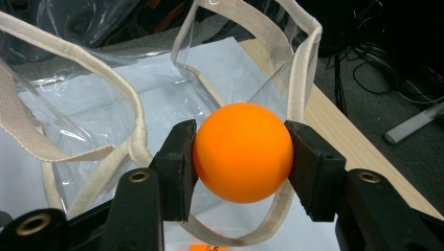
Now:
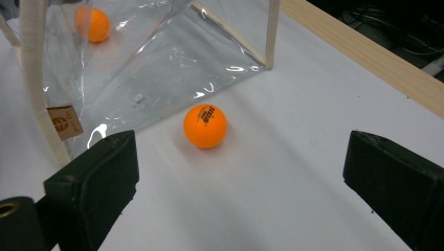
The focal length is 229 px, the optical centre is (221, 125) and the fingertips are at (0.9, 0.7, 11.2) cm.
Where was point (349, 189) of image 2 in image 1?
out of view
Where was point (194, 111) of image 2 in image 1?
[199, 247]
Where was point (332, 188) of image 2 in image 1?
out of view
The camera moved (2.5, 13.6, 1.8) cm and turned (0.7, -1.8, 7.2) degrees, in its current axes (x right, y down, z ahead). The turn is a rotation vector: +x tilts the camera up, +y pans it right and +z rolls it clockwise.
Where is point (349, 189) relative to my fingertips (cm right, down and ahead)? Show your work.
Match in image 1: out of view, so can't triangulate
Estimated depth: about 20.1 cm
Right of the camera: about 11.3 cm
Down from the camera: about 5.8 cm
From the fingertips = (right, down, depth) - fingertips = (11.3, 5.8, 20.1) - (0.9, 0.7, 11.2) = (10.4, 5.1, 8.9) cm
Is that point where the fingertips would close? no
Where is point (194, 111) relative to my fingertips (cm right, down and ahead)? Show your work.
Match in image 1: (199, 247)
Lens distortion: small
Corrected for the turn = (199, 247) rotated by (-0.7, 1.8, -7.2) degrees = (222, 252)
Disparity in y = 252 - 111 = 141 px
Pixels from centre = 252 - 125 = 127 px
Depth = (focal length * move down - pixels from centre * move ahead) / disparity = (229 * 13.6 - 127 * 1.8) / 141 = (3114.4 - 228.6) / 141 = 2885.8 / 141 = 20.5 cm
Right of the camera = (x - centre x) * depth / focal length = (194 - 221) * 20.5 / 229 = -2.4 cm
Down from the camera = (y - centre y) * depth / focal length = (111 - 125) * 20.5 / 229 = -1.3 cm
From the fingertips = (right, down, depth) - fingertips = (-2.4, -1.3, 20.5) - (0.9, 0.7, 11.2) = (-3.3, -2.0, 9.3) cm
Is that point where the fingertips would close? no
